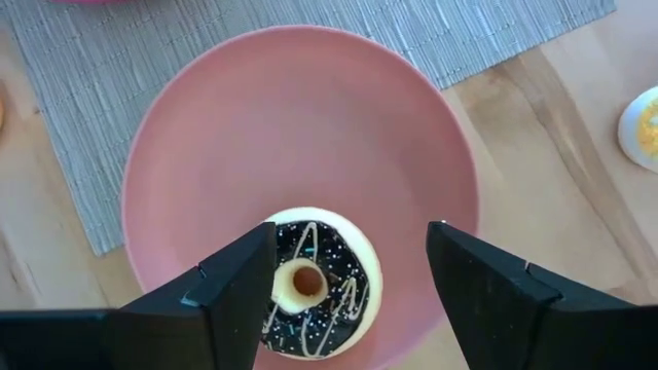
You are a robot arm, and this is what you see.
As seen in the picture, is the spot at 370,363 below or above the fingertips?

below

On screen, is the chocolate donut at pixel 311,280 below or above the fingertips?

below

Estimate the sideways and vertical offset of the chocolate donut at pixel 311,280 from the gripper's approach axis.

left 20 millimetres / down 57 millimetres

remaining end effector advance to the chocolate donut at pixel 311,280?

57 millimetres

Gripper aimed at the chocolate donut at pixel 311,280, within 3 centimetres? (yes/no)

no

